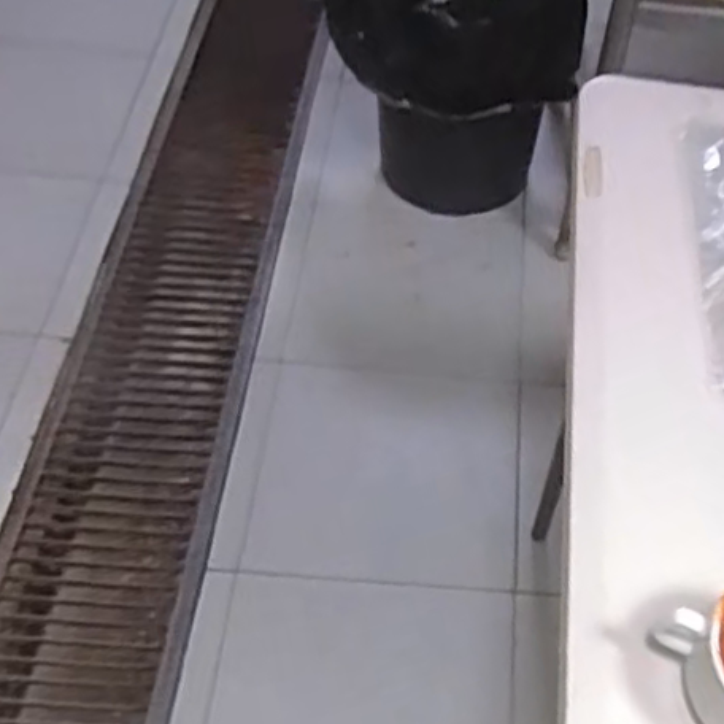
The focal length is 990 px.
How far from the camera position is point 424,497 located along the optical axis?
1.60m

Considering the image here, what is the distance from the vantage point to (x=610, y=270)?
79.5 centimetres

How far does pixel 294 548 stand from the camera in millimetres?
1539

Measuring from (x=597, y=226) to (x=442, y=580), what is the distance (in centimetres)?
80.8

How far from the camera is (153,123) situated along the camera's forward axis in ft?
7.61

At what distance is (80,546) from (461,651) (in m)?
0.62

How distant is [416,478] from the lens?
5.329ft

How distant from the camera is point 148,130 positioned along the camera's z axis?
2.30 meters

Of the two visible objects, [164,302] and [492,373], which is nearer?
[492,373]

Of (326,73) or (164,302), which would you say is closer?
(164,302)

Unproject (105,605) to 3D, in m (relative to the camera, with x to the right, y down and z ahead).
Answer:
(-0.386, 0.371, 1.510)

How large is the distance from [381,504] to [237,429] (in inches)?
11.62

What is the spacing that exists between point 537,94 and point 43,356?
1.00 metres

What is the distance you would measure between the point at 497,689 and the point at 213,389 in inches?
30.42

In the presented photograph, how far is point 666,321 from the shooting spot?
0.76 m

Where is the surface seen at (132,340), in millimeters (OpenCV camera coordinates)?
(-421, -35, 1898)

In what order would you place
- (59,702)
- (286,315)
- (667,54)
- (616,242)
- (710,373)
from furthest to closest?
(286,315) → (667,54) → (59,702) → (616,242) → (710,373)

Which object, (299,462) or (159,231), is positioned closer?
(299,462)

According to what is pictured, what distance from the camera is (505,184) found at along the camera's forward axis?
204.3cm

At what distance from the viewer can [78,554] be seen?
156.8 cm

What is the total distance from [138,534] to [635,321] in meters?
1.05

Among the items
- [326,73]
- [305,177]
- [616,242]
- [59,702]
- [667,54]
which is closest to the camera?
[616,242]

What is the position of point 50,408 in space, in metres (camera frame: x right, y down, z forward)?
(-0.517, 0.083, 1.715)
